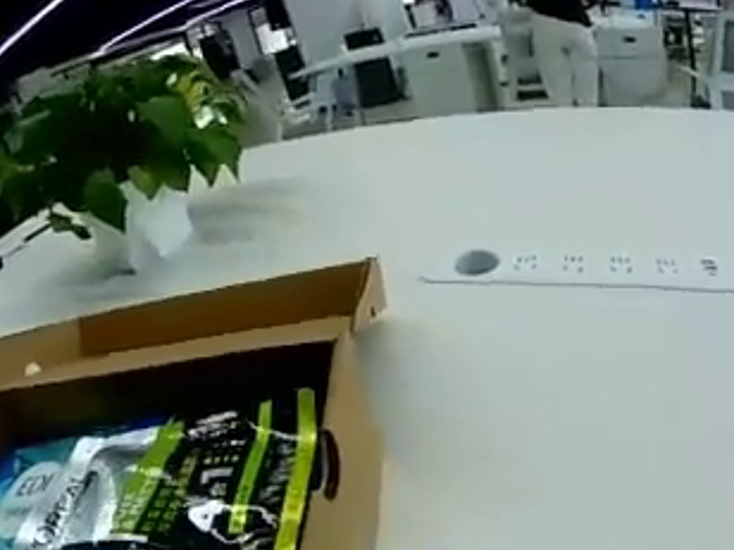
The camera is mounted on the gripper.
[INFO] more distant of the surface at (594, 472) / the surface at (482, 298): The surface at (482, 298)
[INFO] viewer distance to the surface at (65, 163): 51.3 cm
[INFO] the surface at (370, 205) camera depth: 62.6 cm
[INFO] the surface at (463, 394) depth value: 30.8 cm
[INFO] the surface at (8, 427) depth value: 29.2 cm
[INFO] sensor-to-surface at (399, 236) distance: 52.9 cm
